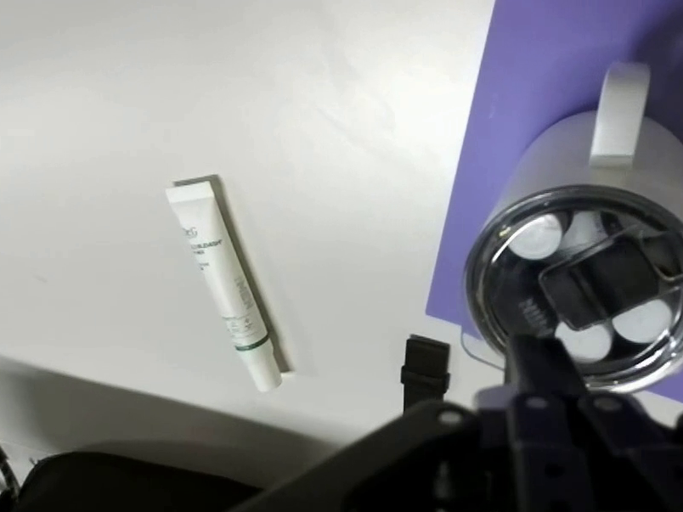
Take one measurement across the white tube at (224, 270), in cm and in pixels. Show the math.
Real size ≈ 14.2 cm
Opposite edges: (186, 185), (277, 385)
Size in the image = √((277 - 186)² + (385 - 185)²) = 220 px
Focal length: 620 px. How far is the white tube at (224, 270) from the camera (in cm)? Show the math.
Depth = focal length · real size / size in the image = 620 · 14.2 / 220 = 40.0 cm
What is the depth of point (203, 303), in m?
0.424
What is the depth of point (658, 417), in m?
0.357
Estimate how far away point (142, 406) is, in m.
0.508
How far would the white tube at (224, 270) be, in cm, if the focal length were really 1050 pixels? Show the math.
Depth = focal length · real size / size in the image = 1050 · 14.2 / 220 = 67.8 cm
